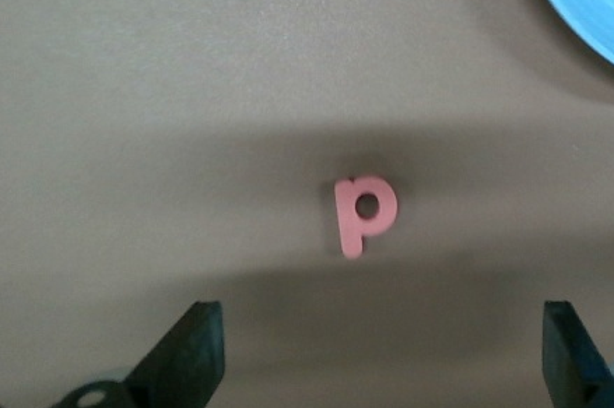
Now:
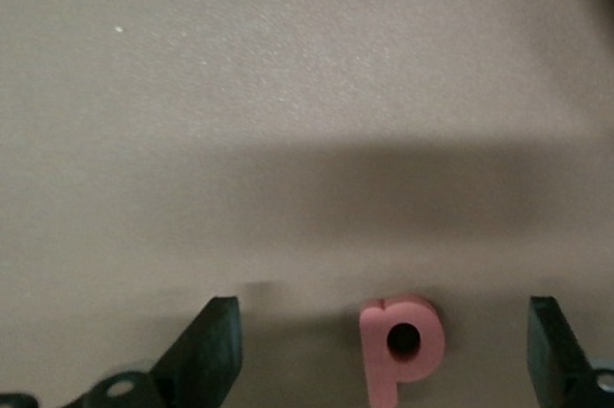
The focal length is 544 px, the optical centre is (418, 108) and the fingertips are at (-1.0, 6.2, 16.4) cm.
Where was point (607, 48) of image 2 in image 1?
out of view
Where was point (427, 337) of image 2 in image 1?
[384, 204]
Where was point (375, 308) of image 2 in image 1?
[346, 181]
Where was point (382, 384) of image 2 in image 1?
[351, 236]
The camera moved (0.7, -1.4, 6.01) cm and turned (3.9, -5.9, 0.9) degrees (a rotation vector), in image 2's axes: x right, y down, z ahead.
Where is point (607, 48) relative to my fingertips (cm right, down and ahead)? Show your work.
In image 1: out of view, so can't triangulate
Depth by eye ≈ 17.5 cm
Right of the camera = (x - centre x) * depth / focal length = (607 - 418) * 17.5 / 544 = 6.1 cm
Down from the camera = (y - centre y) * depth / focal length = (48 - 108) * 17.5 / 544 = -1.9 cm
From the fingertips = (right, down, depth) - fingertips = (6.1, -1.9, 17.5) - (-1.0, 6.2, 16.4) = (7.1, -8.1, 1.1) cm
Would closing now pinch that exact spot? no
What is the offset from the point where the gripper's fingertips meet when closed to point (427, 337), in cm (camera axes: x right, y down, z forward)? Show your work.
In image 1: (384, 204)
Lens distortion: small
With the camera's turn undone = (384, 204) rotated by (-3.9, 5.9, -0.9) degrees = (442, 243)
Disparity in y = 243 - 337 = -94 px
Pixels from centre = 243 - 108 = 135 px
Depth = (focal length * move down - pixels from centre * move ahead) / disparity = (544 * (-1.4) - 135 * 6.01) / (-94) = (-761.6 - 811.35) / (-94) = -1572.95 / (-94) = 16.7 cm
Right of the camera = (x - centre x) * depth / focal length = (427 - 418) * 16.7 / 544 = 0.3 cm
Down from the camera = (y - centre y) * depth / focal length = (337 - 108) * 16.7 / 544 = 7.0 cm
From the fingertips = (right, down, depth) - fingertips = (0.3, 7.0, 16.7) - (-1.0, 6.2, 16.4) = (1.3, 0.8, 0.3) cm
Would closing now pinch that exact spot? yes
